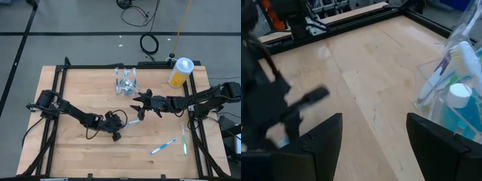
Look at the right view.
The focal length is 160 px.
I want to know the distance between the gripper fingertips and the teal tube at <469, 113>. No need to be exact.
14 centimetres
